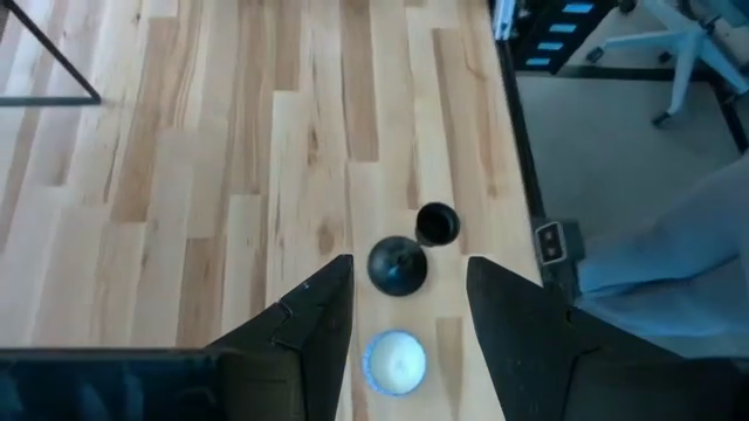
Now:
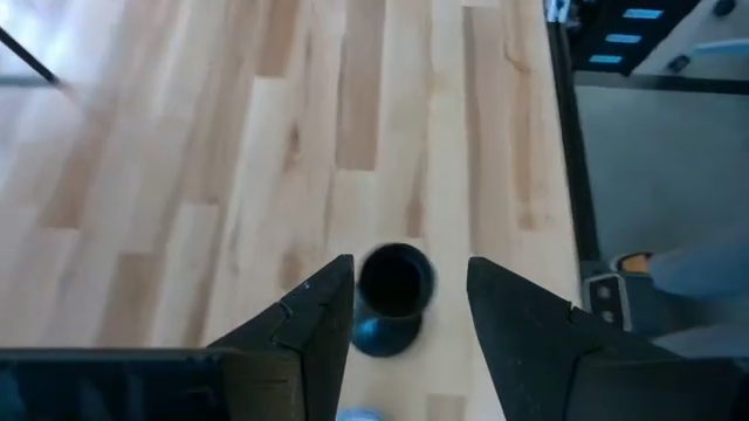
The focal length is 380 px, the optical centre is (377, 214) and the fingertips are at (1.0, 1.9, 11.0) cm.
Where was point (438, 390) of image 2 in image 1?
[443, 314]
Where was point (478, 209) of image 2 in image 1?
[457, 185]
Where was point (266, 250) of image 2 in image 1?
[304, 228]
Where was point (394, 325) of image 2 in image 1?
[409, 272]
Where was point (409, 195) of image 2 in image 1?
[407, 179]
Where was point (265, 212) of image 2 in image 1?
[298, 198]
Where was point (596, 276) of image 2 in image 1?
[542, 226]
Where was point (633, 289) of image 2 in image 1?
[567, 231]
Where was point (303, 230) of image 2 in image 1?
[331, 211]
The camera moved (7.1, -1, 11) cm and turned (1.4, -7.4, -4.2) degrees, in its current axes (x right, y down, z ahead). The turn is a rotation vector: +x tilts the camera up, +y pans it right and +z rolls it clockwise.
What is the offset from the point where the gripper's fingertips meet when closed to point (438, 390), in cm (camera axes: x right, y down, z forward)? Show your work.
In image 1: (443, 314)
Lens distortion: small
Corrected for the turn = (443, 314) rotated by (-1.4, 7.4, 4.2) degrees = (487, 334)
Parallax in y = 334 - 390 = -56 px
Pixels from centre = 334 - 214 = 120 px
Depth = (focal length * move down - pixels from centre * move ahead) / parallax = (380 * (-1) - 120 * 11) / (-56) = (-380 - 1320) / (-56) = -1700 / (-56) = 30.4 cm
Right of the camera = (x - centre x) * depth / focal length = (438 - 377) * 30.4 / 380 = 4.9 cm
Down from the camera = (y - centre y) * depth / focal length = (390 - 214) * 30.4 / 380 = 14.1 cm
From the fingertips = (right, down, depth) - fingertips = (4.9, 14.1, 30.4) - (1.0, 1.9, 11.0) = (3.9, 12.2, 19.4) cm
Would closing now pinch that exact spot? no
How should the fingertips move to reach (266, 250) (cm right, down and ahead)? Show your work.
In image 1: (304, 228)
Lens distortion: small
Corrected for the turn = (304, 228) rotated by (-1.4, 7.4, 4.2) degrees = (353, 233)
Parallax in x = 353 - 266 = 87 px
Pixels from centre = 353 - 377 = -24 px
Depth = (focal length * move right - pixels from centre * move ahead) / parallax = (380 * 7.1 - (-24) * 11) / 87 = (2698 - (-264)) / 87 = 2962 / 87 = 34.0 cm
Right of the camera = (x - centre x) * depth / focal length = (266 - 377) * 34.0 / 380 = -9.9 cm
Down from the camera = (y - centre y) * depth / focal length = (250 - 214) * 34.0 / 380 = 3.2 cm
From the fingertips = (right, down, depth) - fingertips = (-9.9, 3.2, 34.0) - (1.0, 1.9, 11.0) = (-10.9, 1.3, 23.0) cm
Would closing now pinch that exact spot? no
